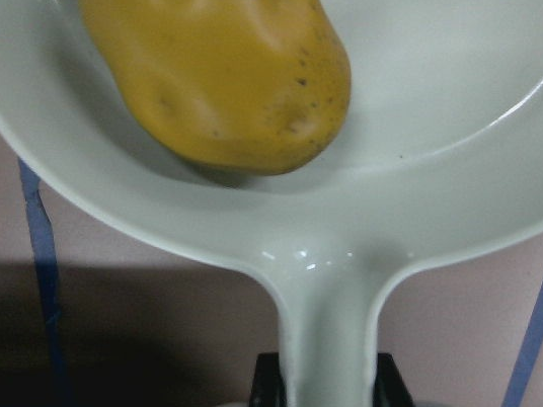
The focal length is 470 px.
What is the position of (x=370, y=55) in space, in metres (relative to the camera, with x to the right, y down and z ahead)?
(0.038, -0.057, 0.182)

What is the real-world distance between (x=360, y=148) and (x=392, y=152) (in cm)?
1.3

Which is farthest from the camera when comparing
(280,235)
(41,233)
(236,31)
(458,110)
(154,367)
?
(154,367)

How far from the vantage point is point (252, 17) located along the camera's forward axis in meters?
0.120

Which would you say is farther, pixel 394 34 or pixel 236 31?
pixel 394 34

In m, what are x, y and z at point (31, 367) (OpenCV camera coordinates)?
(-0.122, 0.084, 0.243)

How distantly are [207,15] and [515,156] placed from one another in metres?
0.118

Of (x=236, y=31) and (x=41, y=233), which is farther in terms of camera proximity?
(x=41, y=233)

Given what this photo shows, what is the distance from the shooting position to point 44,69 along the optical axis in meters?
0.160

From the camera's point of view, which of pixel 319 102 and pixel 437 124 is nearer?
pixel 319 102

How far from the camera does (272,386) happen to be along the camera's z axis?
5.29 inches

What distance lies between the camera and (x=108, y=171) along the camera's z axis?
0.507ft

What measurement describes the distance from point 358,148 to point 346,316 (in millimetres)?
74

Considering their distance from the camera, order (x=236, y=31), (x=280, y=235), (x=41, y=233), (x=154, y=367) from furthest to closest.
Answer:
(x=154, y=367)
(x=41, y=233)
(x=280, y=235)
(x=236, y=31)

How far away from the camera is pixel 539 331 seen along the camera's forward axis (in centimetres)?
22.9

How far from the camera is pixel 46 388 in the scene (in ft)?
0.814

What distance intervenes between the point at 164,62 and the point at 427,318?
17.4cm

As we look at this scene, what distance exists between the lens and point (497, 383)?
0.241 m

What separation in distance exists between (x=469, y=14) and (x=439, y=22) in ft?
0.037

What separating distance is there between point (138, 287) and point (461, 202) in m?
0.149

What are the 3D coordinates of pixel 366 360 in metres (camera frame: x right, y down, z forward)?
(0.028, 0.046, 0.136)

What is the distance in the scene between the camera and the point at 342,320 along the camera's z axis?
5.68 inches

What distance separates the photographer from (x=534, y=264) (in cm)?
21.7
